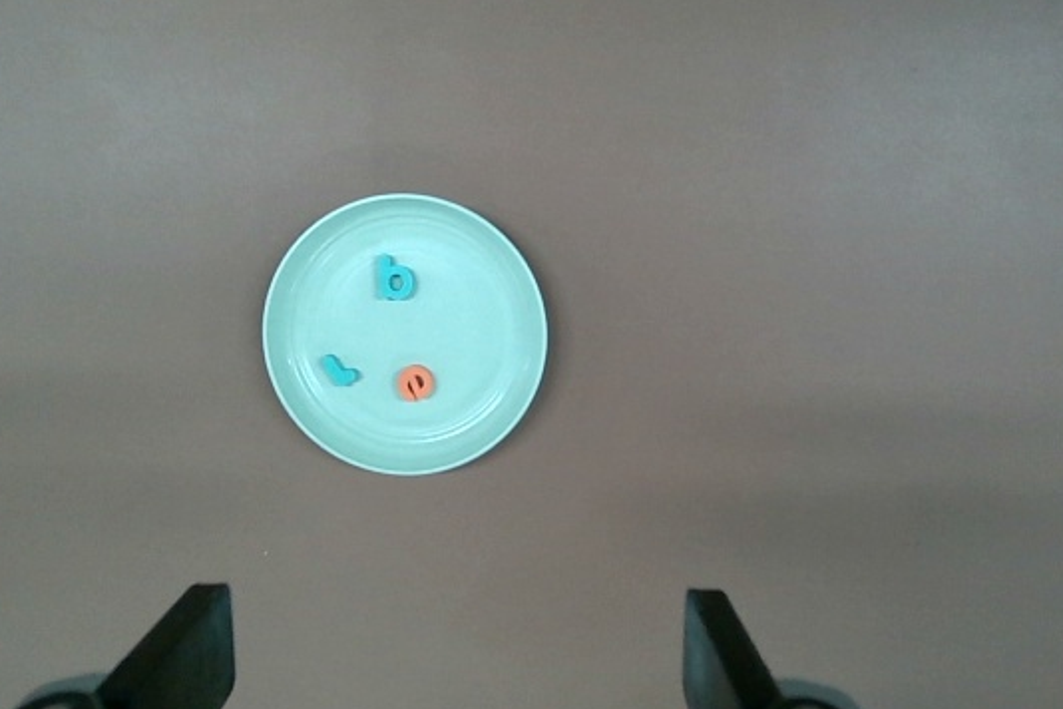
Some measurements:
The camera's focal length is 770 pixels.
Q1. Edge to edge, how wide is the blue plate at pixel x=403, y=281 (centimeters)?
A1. 19.9 cm

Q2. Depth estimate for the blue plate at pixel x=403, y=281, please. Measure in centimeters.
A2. 54.7 cm

